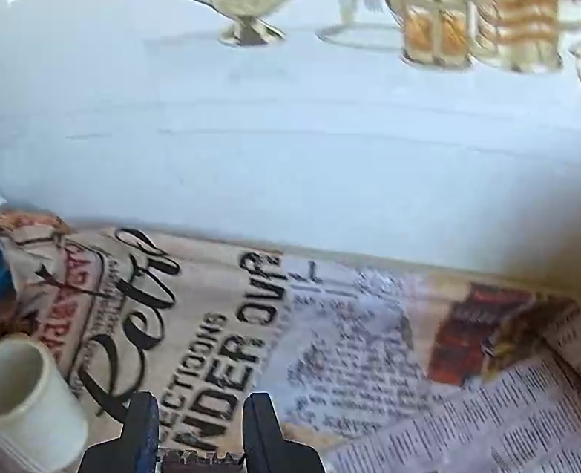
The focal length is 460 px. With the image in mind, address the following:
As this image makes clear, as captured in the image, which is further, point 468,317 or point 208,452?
point 468,317

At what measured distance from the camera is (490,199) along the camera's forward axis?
0.375 meters

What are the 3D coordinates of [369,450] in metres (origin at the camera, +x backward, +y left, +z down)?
(-0.333, -0.068, 0.165)

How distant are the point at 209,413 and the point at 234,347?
74 millimetres

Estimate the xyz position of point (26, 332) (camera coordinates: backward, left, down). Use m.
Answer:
(-0.453, 0.300, 0.106)

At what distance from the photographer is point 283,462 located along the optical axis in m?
0.087

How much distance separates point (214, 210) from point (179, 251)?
0.056 m

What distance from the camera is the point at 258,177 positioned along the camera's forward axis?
0.428m

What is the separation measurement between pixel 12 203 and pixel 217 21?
392 millimetres

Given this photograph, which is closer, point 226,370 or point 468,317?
point 226,370

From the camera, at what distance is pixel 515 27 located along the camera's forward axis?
0.285 meters

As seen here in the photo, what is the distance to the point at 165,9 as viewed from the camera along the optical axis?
0.342 m

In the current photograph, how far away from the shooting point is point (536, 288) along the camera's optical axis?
394 millimetres

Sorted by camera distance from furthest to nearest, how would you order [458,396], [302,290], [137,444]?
[302,290] → [458,396] → [137,444]

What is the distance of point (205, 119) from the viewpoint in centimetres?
40.3

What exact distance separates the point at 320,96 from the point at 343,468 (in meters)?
0.293

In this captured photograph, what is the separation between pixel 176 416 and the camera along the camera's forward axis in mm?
365

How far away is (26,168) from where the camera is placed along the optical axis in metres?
0.493

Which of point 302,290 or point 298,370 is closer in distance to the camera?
point 298,370

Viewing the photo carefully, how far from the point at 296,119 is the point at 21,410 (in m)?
0.317

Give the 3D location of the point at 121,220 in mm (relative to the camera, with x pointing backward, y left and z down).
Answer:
(-507, 194, -21)

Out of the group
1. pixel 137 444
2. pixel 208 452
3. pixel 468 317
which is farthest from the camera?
pixel 468 317

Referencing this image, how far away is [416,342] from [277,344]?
13.4 cm
